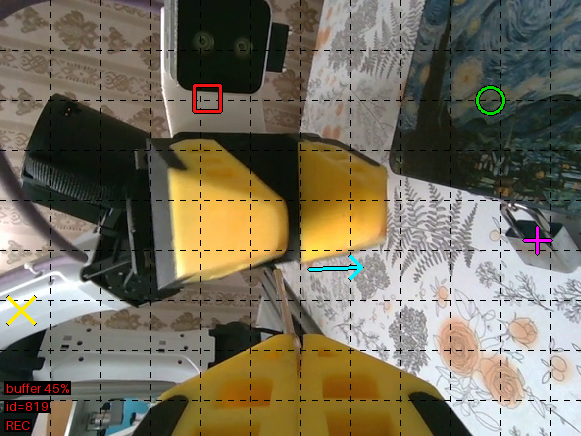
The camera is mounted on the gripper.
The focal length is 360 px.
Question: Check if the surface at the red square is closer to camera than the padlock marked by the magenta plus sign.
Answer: Yes.

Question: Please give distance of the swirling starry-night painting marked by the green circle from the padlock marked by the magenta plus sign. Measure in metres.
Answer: 0.081

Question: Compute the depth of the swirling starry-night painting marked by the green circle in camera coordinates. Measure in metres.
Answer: 0.175

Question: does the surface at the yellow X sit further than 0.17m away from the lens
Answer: Yes.

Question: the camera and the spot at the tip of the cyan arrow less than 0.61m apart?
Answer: Yes.

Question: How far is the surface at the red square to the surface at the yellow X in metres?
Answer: 0.267

